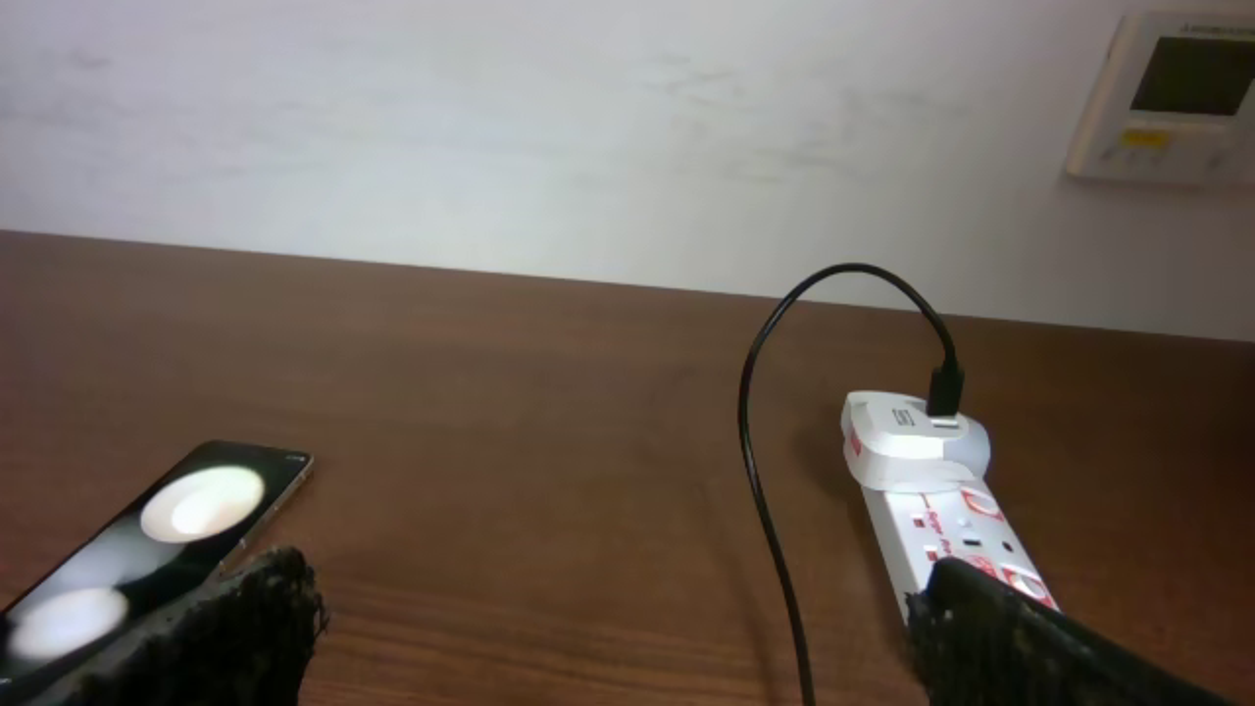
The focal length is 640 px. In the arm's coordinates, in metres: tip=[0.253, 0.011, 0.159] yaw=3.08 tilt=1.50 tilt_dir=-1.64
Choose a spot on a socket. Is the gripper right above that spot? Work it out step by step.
Socket: at (938, 514)
Where the gripper would land: below the picture
Gap right in the picture ≈ 0.167 m
Gap up in the picture ≈ 0.178 m
Picture right, in the arm's axes = (cos(yaw), sin(yaw)) = (cos(3.08), sin(3.08)) = (-0.998, 0.062)
Picture up, in the arm's axes = (-sin(yaw), cos(yaw)) = (-0.062, -0.998)
Move = gap right × picture right + gap up × picture up = 0.167 × (-0.998, 0.062) + 0.178 × (-0.062, -0.998) = (-0.178, -0.167) m
Target = tip + move = (0.253, 0.011) + (-0.178, -0.167) = (0.075, -0.156) m
Distance to move = √((-0.178)² + (-0.167)²) = 0.244 m
Lined up (within 0.02 m)? 0.244 ≥ 0.02, so no
